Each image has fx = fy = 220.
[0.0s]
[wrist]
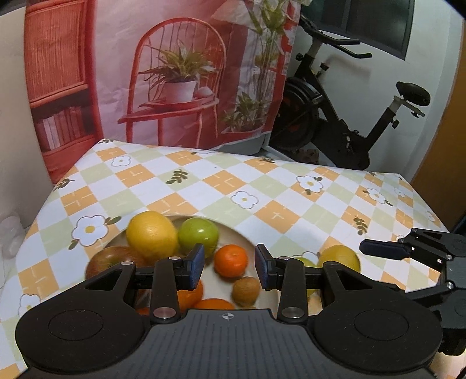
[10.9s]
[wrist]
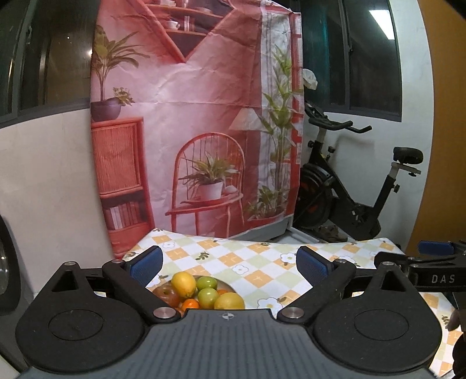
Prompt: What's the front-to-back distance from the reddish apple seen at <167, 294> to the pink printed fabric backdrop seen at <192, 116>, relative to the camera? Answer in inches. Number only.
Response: 20.7

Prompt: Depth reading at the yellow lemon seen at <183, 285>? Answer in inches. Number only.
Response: 17.0

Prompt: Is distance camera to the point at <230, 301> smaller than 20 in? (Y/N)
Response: Y

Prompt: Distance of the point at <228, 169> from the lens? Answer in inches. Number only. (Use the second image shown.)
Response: 44.1

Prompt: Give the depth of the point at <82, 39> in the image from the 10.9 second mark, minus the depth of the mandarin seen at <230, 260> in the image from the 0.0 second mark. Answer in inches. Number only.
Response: 20.6

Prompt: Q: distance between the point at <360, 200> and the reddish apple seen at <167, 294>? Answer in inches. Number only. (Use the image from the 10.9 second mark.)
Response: 61.7

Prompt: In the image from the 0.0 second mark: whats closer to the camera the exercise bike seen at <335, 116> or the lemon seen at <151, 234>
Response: lemon

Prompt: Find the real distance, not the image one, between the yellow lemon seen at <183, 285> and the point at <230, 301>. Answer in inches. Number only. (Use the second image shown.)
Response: 4.7

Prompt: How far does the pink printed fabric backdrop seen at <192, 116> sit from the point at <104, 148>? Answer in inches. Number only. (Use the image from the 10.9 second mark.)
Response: 16.1

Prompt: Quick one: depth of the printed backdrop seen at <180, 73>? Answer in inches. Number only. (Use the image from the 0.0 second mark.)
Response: 26.9

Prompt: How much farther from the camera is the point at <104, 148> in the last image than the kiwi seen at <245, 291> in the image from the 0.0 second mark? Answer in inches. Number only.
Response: 20.8

